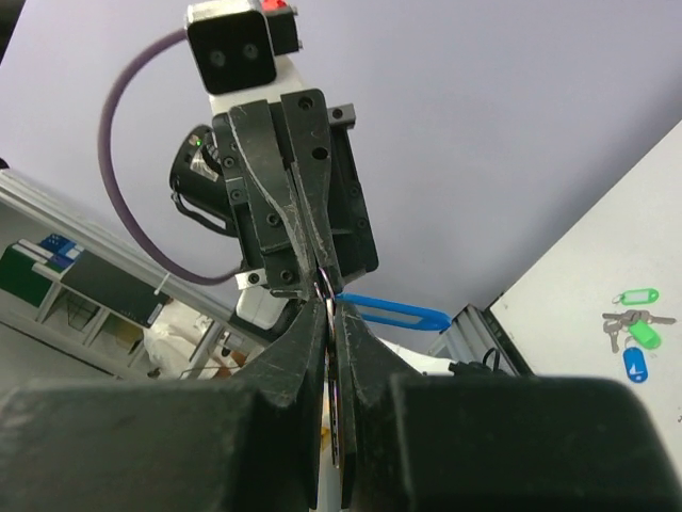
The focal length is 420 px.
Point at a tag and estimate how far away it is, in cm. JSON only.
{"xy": [633, 356], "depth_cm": 53.5}
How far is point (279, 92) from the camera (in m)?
0.241
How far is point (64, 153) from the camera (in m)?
0.704
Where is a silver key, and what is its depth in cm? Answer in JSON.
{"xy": [612, 328], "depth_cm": 58.1}
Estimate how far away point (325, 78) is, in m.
0.670
